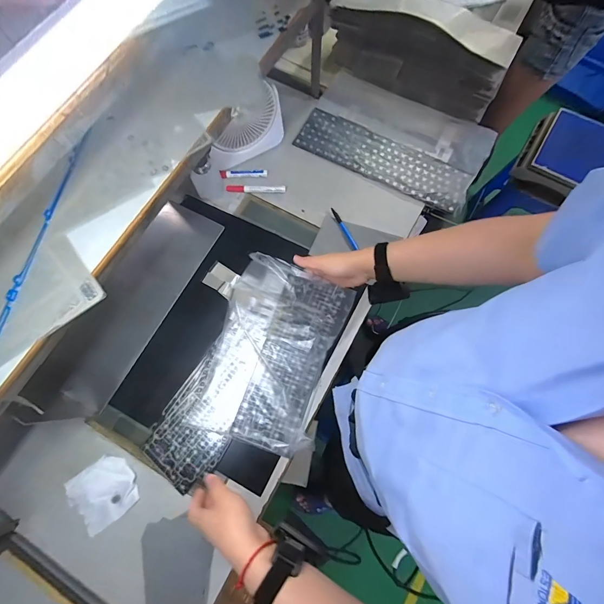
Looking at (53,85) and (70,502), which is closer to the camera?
(53,85)

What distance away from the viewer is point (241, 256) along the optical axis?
731 mm

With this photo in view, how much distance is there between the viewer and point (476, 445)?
0.782ft

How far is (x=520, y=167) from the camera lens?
1.203 metres

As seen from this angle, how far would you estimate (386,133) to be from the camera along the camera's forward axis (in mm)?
833

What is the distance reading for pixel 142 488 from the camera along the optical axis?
0.592 metres

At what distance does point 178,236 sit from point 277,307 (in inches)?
11.68

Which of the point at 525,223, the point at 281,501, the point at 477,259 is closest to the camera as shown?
the point at 525,223

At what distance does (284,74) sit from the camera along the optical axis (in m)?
0.876

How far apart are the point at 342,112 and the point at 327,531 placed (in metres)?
1.433

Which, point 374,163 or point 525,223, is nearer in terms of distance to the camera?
point 525,223

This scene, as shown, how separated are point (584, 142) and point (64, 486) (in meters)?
1.878

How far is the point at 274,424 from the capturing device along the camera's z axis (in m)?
0.619

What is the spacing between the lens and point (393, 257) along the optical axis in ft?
1.692

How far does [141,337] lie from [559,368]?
0.732 m

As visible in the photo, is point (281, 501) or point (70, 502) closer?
point (70, 502)

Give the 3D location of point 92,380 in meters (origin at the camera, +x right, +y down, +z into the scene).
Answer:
(-0.444, 0.167, 0.677)

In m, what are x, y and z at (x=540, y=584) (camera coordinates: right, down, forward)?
(0.125, 0.147, 0.167)

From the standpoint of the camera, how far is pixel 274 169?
2.586ft

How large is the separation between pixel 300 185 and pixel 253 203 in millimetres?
123

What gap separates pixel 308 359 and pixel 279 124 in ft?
1.833

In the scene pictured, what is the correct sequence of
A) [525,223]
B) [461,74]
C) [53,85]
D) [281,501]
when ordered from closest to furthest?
[53,85] < [525,223] < [461,74] < [281,501]

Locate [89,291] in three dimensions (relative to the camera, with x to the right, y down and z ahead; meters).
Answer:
(-0.293, -0.015, 0.440)
